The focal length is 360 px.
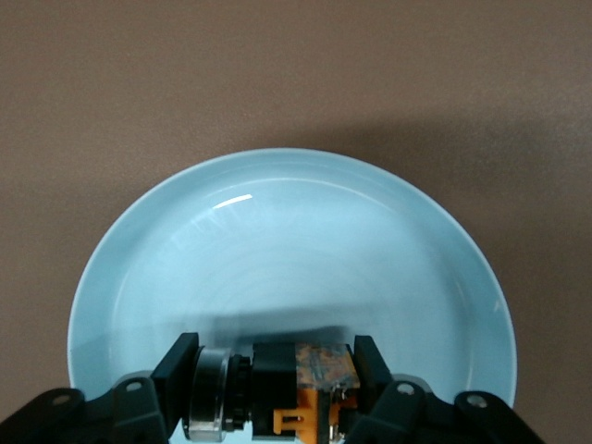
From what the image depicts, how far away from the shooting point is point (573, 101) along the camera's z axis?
0.471ft

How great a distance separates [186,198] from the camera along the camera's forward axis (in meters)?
0.146

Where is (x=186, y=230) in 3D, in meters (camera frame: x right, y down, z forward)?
(-0.048, 0.002, 0.152)

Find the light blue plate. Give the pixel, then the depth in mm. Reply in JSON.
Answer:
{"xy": [277, 241], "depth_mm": 152}

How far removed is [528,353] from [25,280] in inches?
9.32

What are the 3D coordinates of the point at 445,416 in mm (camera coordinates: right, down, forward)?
(43, 57, 105)

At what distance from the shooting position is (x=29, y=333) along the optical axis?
17.4 centimetres

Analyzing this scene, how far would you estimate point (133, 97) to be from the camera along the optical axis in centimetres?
15.4

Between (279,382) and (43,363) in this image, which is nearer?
(279,382)

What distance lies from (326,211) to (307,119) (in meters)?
0.040

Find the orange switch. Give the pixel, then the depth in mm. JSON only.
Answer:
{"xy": [302, 388], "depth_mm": 130}

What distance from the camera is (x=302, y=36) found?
146 mm

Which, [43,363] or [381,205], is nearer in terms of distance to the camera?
[381,205]

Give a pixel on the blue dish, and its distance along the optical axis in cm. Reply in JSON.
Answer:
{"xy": [305, 232], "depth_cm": 15.0}

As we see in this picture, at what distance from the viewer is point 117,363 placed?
0.160 meters

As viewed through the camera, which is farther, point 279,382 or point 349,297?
point 349,297

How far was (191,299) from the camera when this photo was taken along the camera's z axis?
159mm

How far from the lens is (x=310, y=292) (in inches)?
6.14

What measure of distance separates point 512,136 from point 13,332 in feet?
0.809
